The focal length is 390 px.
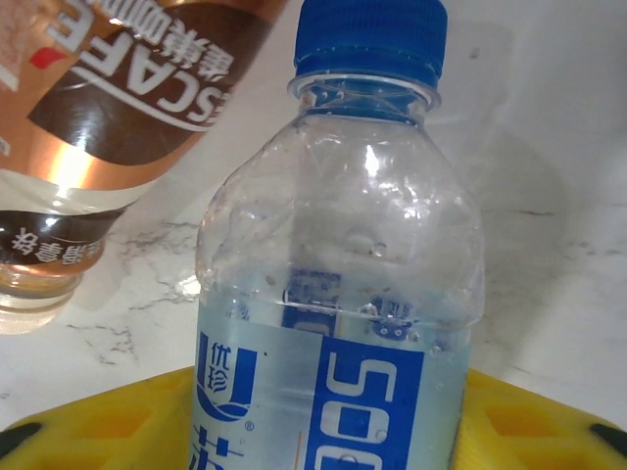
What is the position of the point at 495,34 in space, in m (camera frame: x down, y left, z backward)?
(-0.057, -0.051, -0.107)

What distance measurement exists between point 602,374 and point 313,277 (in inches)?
3.75

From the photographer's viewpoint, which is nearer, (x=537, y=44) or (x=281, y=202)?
(x=281, y=202)

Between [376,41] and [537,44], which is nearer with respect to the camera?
[376,41]

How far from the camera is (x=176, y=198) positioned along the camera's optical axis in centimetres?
13.1

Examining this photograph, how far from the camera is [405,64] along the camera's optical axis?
0.074 m

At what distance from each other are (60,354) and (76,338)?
0.010 m

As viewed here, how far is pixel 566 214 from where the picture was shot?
10.6 cm

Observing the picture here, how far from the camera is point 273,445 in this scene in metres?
0.065

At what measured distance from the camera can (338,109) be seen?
77 mm

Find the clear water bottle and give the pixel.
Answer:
(339, 294)

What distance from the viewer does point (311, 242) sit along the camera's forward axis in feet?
0.222

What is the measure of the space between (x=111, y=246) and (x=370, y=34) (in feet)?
0.371

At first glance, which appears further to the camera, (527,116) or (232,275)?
(527,116)

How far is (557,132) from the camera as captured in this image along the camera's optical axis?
10.5 centimetres

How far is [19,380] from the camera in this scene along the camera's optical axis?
149 mm

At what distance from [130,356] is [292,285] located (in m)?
0.101

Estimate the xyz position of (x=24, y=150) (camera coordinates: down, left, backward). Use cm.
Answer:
(-2.0, 6.6, -8.8)
